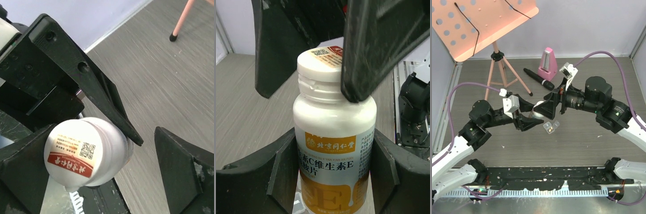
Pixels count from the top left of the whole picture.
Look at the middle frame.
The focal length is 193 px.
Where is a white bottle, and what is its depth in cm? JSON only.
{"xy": [334, 121], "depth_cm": 9.5}
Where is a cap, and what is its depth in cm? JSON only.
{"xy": [320, 67], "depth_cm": 8.7}
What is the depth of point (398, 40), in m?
0.094
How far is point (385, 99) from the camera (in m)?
0.635
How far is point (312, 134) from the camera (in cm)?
9.9
